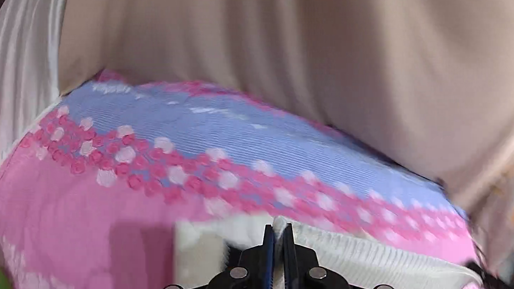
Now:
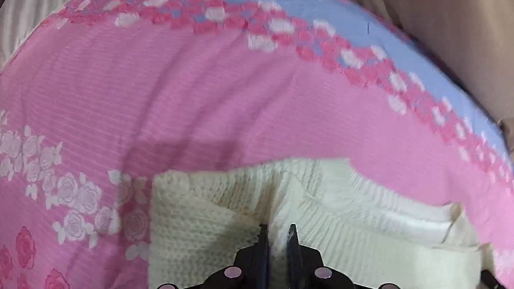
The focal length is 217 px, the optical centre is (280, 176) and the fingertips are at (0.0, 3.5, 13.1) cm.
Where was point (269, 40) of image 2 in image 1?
[220, 200]
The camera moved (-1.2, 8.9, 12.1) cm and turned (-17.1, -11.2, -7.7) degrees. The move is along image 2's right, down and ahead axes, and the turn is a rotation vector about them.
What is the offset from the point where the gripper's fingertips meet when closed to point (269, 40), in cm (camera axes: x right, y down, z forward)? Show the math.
Match in image 1: (220, 200)
Lens distortion: too large to triangulate
Depth by eye ≈ 21.9 cm
Right of the camera ≈ -1.2 cm
Down from the camera ≈ -16.1 cm
Offset = (right, down, depth) - fingertips = (-1.2, -16.1, 21.9) - (0.0, 3.5, 13.1) = (-1.2, -19.6, 8.8) cm
Is that point where the fingertips would close? no
